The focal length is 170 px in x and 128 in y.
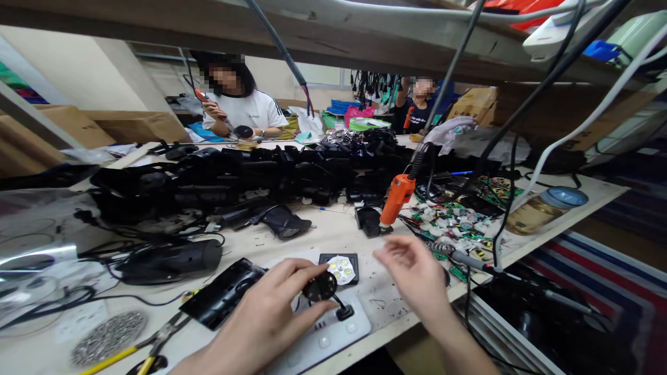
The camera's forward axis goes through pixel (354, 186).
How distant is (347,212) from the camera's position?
0.513 m

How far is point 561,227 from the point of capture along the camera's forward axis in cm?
54.8

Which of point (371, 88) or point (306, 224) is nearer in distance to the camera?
point (306, 224)

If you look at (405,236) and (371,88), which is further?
(371,88)

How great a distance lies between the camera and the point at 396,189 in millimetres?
289

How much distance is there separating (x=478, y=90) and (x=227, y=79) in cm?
164.4

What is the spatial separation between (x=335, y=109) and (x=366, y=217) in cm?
279.0

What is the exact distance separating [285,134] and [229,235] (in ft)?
5.332

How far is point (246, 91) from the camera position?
941mm

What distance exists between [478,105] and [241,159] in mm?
1631

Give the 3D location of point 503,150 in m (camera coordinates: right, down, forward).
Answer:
(0.766, -0.244, 0.851)

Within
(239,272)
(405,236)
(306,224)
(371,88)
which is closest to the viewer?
(405,236)

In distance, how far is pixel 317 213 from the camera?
50.5 cm

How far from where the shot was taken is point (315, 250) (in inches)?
15.41

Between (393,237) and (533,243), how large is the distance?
0.505m

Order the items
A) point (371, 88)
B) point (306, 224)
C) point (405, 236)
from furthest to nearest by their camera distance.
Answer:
point (371, 88), point (306, 224), point (405, 236)

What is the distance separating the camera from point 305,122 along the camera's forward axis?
2.650 metres

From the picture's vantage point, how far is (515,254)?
42.2cm

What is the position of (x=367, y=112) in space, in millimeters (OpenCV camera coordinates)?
(171, -1319, 2235)

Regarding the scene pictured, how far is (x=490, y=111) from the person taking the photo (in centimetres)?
118.6

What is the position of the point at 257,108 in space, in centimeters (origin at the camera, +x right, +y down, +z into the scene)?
(-59.9, -63.5, 102.1)

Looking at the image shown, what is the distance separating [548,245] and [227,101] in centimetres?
217.5
